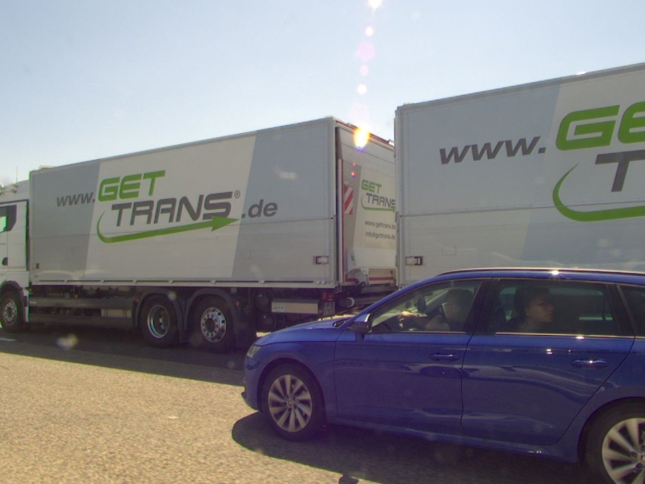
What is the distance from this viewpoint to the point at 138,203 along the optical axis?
10565mm

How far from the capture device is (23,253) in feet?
41.7

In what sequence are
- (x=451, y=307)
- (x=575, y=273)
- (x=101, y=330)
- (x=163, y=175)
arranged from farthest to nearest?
1. (x=101, y=330)
2. (x=163, y=175)
3. (x=451, y=307)
4. (x=575, y=273)

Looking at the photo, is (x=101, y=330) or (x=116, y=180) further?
(x=101, y=330)

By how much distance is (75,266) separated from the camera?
1147cm

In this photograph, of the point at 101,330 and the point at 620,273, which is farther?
the point at 101,330

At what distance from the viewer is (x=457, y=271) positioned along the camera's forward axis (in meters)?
4.16

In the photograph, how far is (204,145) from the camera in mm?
9579

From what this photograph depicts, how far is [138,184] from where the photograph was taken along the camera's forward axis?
10.6 m

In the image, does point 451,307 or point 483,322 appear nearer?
point 483,322

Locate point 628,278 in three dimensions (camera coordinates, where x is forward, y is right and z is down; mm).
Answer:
(3574, 2070, 239)

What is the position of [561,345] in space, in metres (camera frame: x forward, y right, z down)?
(3.51, 1.59, 0.66)

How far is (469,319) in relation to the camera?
422cm

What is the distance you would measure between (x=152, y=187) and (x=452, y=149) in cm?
591

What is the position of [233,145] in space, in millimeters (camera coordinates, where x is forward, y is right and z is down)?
(9233, -1497, -1560)

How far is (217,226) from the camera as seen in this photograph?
370 inches

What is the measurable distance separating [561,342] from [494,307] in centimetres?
52

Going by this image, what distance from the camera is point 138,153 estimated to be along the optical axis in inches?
415

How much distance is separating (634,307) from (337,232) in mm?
4989

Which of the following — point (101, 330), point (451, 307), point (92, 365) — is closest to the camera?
point (451, 307)

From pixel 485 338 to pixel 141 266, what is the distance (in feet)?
26.6

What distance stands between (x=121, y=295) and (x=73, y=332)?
2341 millimetres

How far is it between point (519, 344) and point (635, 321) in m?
0.73
